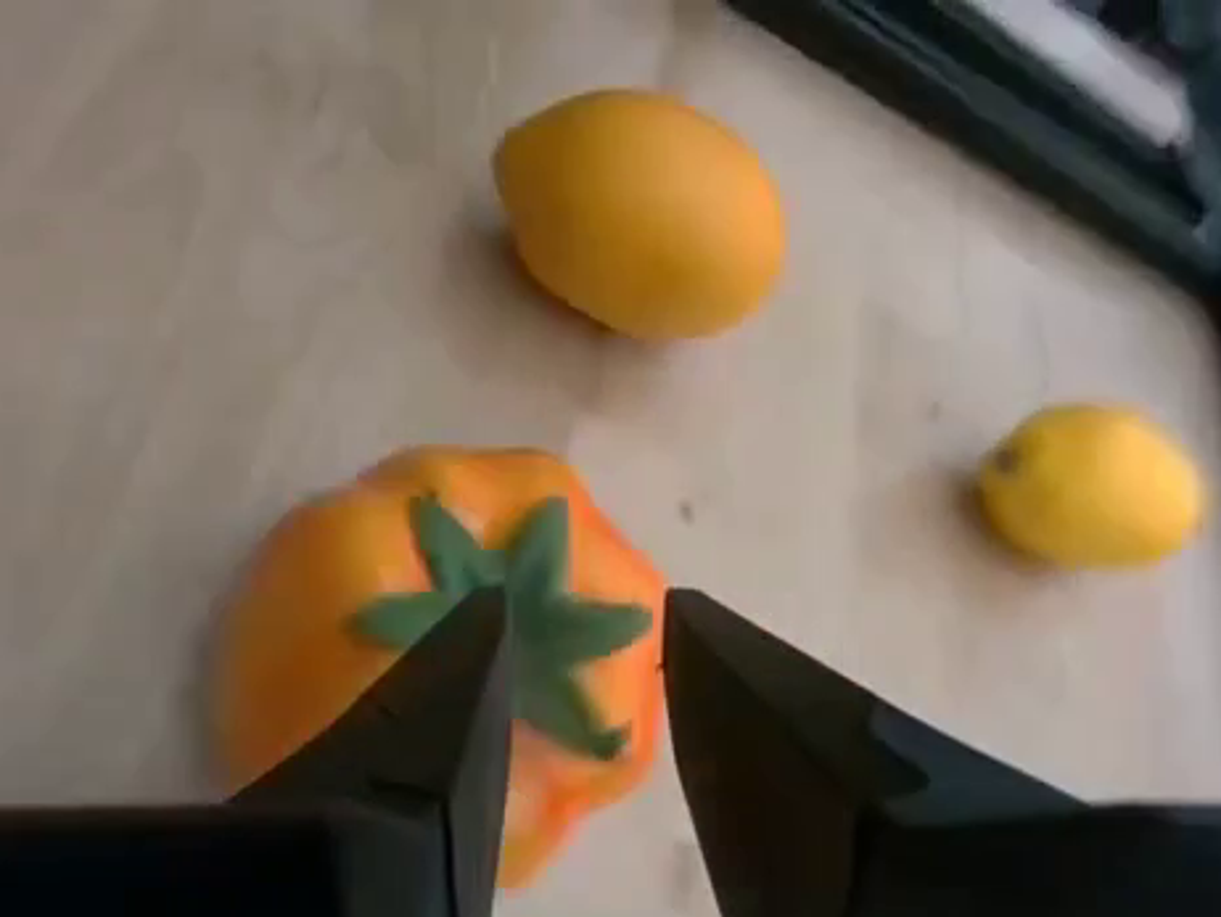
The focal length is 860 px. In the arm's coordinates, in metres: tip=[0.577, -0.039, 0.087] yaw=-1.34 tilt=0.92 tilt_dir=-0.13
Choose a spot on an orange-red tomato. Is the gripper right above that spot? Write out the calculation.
Orange-red tomato: at (461, 519)
Going straight down, the gripper lands at: (540, 657)
Error right in the image ~ -0.010 m
Error up in the image ~ 0.023 m
Image right, in the arm's axes = (cos(yaw), sin(yaw)) = (cos(-1.34), sin(-1.34)) = (0.229, -0.973)
Image up, in the arm's axes = (-sin(yaw), cos(yaw)) = (0.973, 0.229)
Move = error right * image right + error up * image up = -0.010 * (0.229, -0.973) + 0.023 * (0.973, 0.229) = (0.020, 0.015) m
Goal = tip + move = (0.577, -0.039) + (0.020, 0.015) = (0.597, -0.024) m
Distance to move = sqrt(0.020**2 + 0.015**2) = 0.025 m
Lined up (within 0.02 m)? 0.025 >= 0.02, so no
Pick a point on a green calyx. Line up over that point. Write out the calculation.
Green calyx: at (572, 630)
Going straight down, the gripper lands at: (540, 657)
Error right in the image ~ 0.004 m
Error up in the image ~ 0.005 m
Image right, in the arm's axes = (cos(yaw), sin(yaw)) = (cos(-1.34), sin(-1.34)) = (0.229, -0.973)
Image up, in the arm's axes = (-sin(yaw), cos(yaw)) = (0.973, 0.229)
Move = error right * image right + error up * image up = 0.004 * (0.229, -0.973) + 0.005 * (0.973, 0.229) = (0.006, -0.003) m
Goal = tip + move = (0.577, -0.039) + (0.006, -0.003) = (0.583, -0.042) m
Distance to move = sqrt(0.006**2 + (-0.003)**2) = 0.007 m
Lined up to begin with (within 0.02 m)? 0.007 < 0.02, so yes
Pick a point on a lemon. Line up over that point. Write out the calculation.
Lemon: at (1095, 500)
Going straight down, the gripper lands at: (540, 657)
Error right in the image ~ 0.196 m
Error up in the image ~ 0.076 m
Image right, in the arm's axes = (cos(yaw), sin(yaw)) = (cos(-1.34), sin(-1.34)) = (0.229, -0.973)
Image up, in the arm's axes = (-sin(yaw), cos(yaw)) = (0.973, 0.229)
Move = error right * image right + error up * image up = 0.196 * (0.229, -0.973) + 0.076 * (0.973, 0.229) = (0.119, -0.173) m
Goal = tip + move = (0.577, -0.039) + (0.119, -0.173) = (0.696, -0.212) m
Distance to move = sqrt(0.119**2 + (-0.173)**2) = 0.210 m
Lined up to begin with (within 0.02 m)? 0.210 >= 0.02, so no
